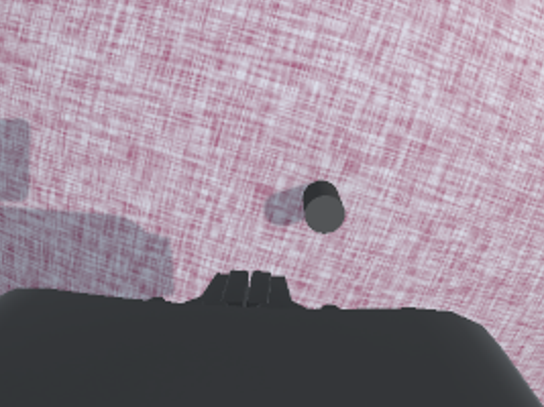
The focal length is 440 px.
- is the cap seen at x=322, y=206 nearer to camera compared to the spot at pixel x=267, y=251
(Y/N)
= Y.
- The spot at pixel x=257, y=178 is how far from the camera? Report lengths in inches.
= 7.6
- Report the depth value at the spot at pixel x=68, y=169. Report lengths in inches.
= 7.7
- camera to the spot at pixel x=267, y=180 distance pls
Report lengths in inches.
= 7.6
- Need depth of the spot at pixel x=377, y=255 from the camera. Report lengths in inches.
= 8.0
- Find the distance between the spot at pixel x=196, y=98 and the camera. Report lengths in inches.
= 7.2
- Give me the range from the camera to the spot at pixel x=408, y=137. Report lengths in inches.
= 7.3
